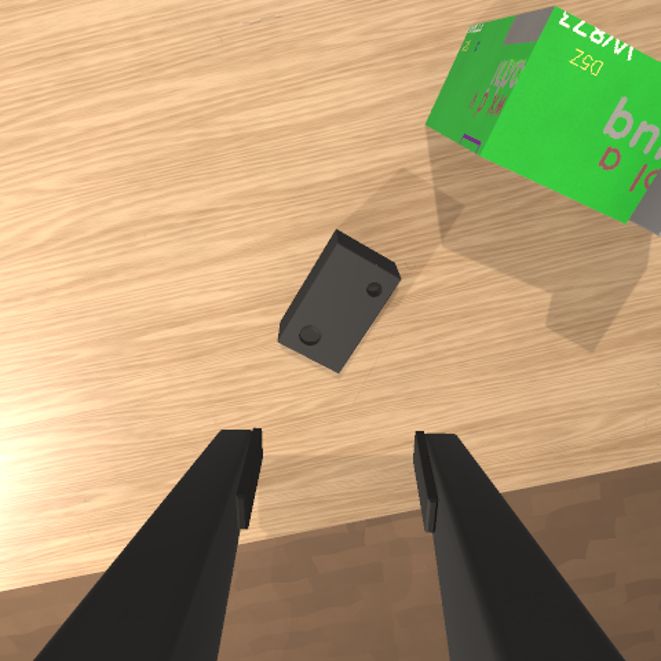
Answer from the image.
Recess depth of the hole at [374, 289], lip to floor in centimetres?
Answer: 1.0
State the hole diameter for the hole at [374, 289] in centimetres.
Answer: 0.9
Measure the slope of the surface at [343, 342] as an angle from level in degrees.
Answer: 0
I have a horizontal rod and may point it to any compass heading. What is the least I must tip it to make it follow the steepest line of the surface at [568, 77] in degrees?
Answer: 0
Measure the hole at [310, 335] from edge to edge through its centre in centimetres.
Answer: 1.3
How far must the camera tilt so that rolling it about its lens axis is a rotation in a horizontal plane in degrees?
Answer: 24
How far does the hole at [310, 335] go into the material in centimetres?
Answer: 0.5
